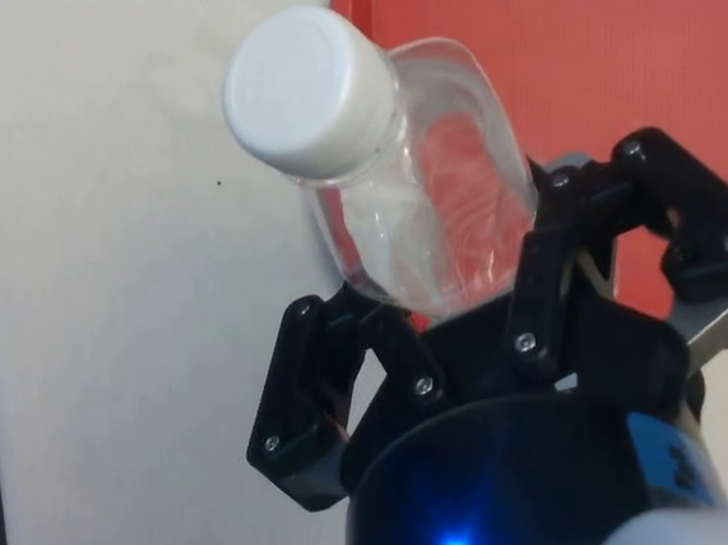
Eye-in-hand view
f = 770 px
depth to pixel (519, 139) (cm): 49.5
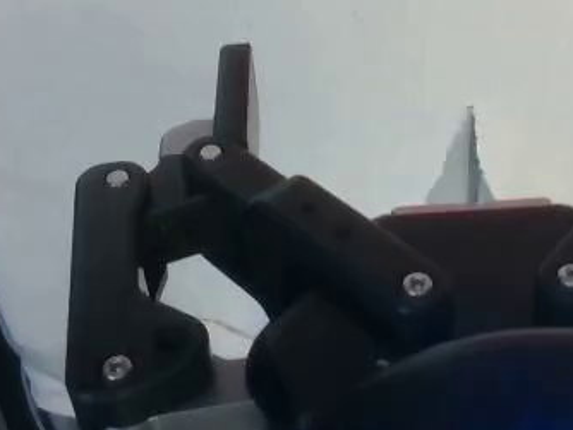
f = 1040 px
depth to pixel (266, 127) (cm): 70.6
